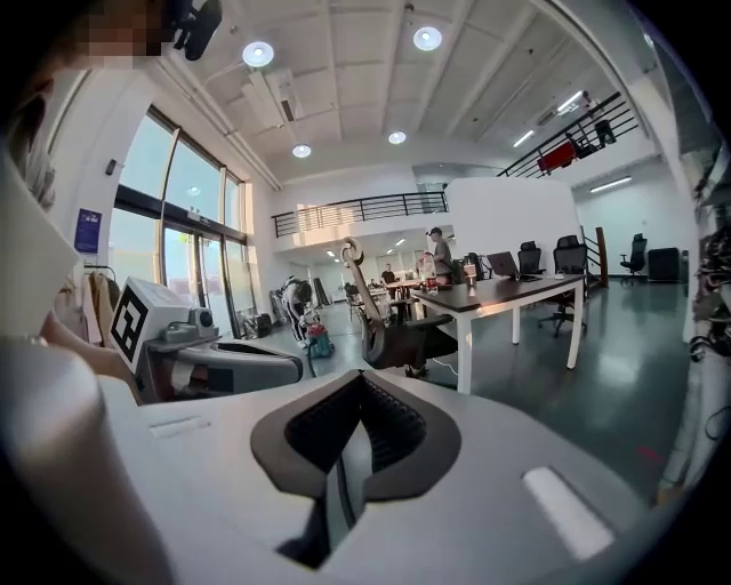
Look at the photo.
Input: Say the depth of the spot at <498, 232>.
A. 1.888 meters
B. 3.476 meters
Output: B.
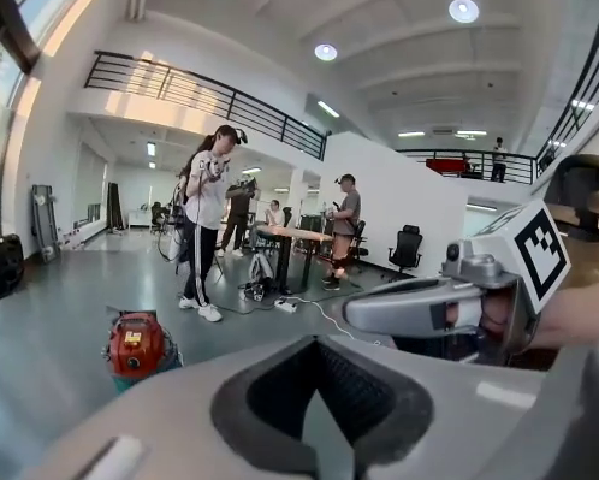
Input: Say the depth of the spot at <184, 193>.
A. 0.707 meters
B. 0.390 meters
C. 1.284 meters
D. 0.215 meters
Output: C.
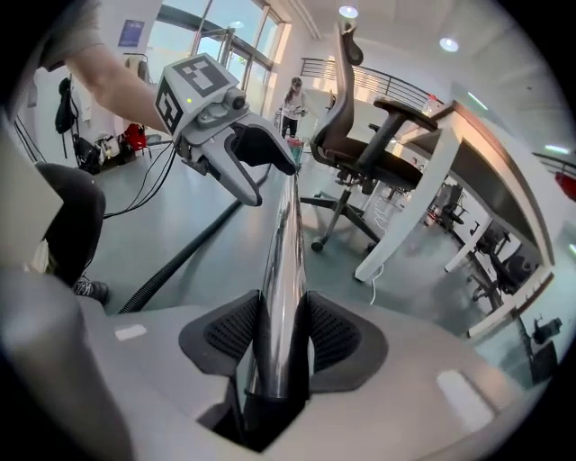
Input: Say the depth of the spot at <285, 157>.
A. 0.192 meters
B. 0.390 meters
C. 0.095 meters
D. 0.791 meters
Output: A.
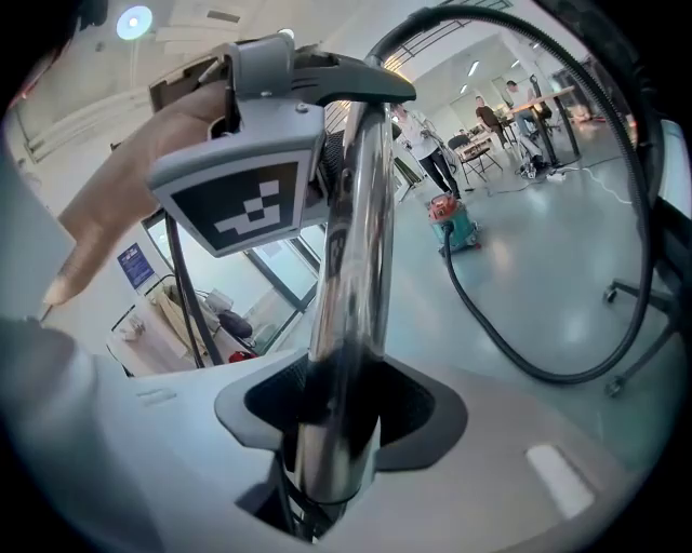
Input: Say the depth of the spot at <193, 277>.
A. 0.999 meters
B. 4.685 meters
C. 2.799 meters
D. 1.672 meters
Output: D.
